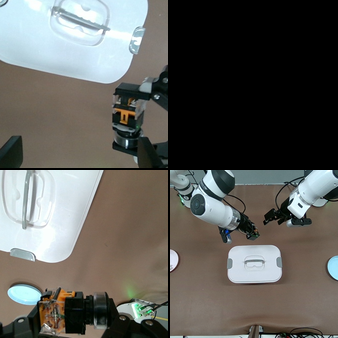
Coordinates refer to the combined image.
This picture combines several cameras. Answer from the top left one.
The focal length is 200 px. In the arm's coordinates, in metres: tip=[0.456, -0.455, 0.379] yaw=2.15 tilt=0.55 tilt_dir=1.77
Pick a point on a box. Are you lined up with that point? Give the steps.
Box: pixel (30, 35)
Spot straight below the gripper: (11, 63)
Gap right in the image ≈ 0.019 m
Gap up in the image ≈ 0.076 m
Image right, in the arm's axes = (cos(yaw), sin(yaw)) = (cos(2.15), sin(2.15)) = (-0.547, 0.837)
Image up, in the arm's axes = (-sin(yaw), cos(yaw)) = (-0.837, -0.547)
Move = gap right * image right + gap up * image up = 0.019 * (-0.547, 0.837) + 0.076 * (-0.837, -0.547) = (-0.074, -0.026) m
New position = tip + move = (0.456, -0.455) + (-0.074, -0.026) = (0.382, -0.481) m
Distance to move = sqrt((-0.074)^2 + (-0.026)^2) = 0.078 m
Lined up (within 0.02 m)? 0.078 >= 0.02, so no
